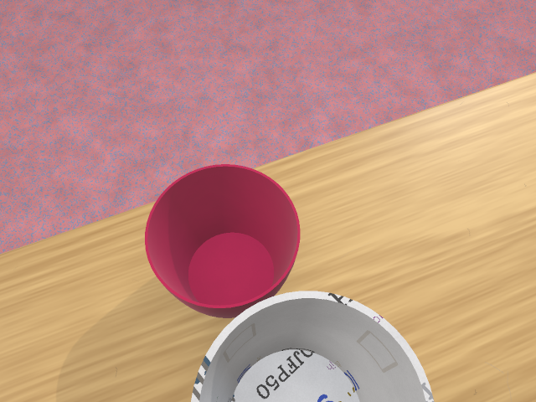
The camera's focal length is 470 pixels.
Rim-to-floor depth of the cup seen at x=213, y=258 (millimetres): 63 mm
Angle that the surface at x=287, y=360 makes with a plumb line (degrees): 90°
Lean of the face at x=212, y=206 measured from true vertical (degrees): 10°
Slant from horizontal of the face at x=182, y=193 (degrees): 85°
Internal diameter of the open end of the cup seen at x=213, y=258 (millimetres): 70 mm
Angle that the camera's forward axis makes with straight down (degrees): 26°
